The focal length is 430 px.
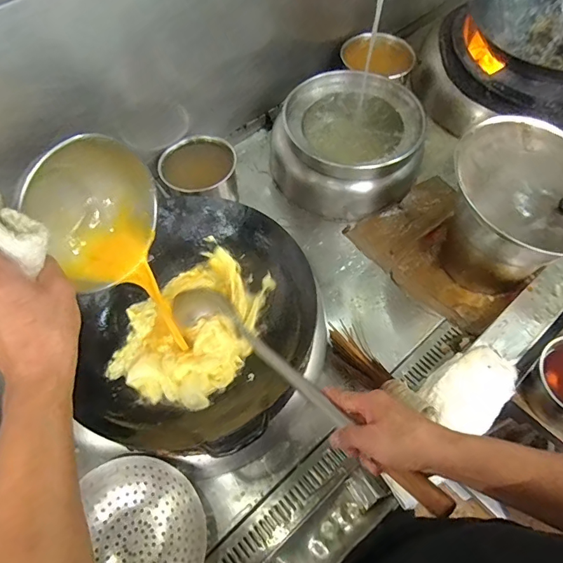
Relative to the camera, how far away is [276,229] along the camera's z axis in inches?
31.55

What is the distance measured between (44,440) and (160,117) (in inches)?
33.36

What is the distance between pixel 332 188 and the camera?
1.055 m

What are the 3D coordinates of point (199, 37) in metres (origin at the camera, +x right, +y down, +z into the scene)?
(-0.183, -0.546, 0.975)

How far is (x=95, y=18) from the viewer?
85.9cm

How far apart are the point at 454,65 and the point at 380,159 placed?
17.42 inches

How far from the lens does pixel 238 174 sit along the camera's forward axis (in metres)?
1.162

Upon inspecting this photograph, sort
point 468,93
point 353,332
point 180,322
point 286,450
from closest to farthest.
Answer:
point 180,322, point 286,450, point 353,332, point 468,93

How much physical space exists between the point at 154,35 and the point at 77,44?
0.172 metres

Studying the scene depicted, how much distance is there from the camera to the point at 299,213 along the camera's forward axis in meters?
1.104

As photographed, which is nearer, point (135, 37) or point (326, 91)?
point (135, 37)

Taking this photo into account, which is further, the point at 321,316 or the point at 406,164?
the point at 406,164

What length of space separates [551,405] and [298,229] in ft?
2.103

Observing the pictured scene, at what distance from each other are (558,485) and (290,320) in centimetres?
43.7

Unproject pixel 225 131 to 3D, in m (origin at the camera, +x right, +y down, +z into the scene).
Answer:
(-0.149, -0.396, 1.151)

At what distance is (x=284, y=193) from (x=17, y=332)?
84.5 centimetres

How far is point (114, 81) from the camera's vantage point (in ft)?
3.072

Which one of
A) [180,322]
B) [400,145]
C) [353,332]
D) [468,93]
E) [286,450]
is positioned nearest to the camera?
[180,322]

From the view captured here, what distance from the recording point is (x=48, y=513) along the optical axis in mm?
310

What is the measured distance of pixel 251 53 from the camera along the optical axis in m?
1.089

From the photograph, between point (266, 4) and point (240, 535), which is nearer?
point (240, 535)

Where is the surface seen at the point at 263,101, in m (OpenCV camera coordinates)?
(-0.051, -0.502, 1.215)

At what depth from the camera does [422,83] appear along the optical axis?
1.321 metres
